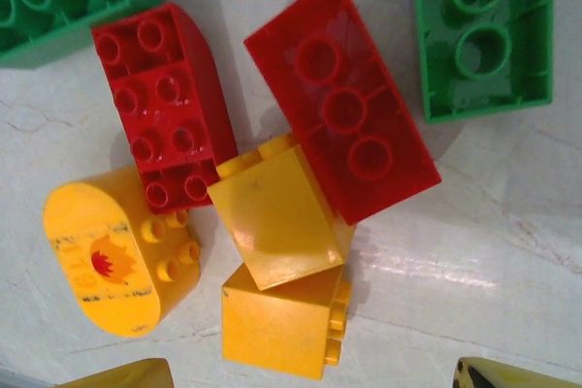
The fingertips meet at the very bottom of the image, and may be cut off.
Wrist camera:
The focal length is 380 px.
Prompt: Are my fingertips within 3 inches of the green brick located at (486, 48)?
1: Yes
2: No
Response: 2: No

Prompt: What's the camera depth reading for the yellow brick located at (285, 329)?
1: 43 inches
2: 21 inches
3: 10 inches
4: 5 inches
Response: 4: 5 inches

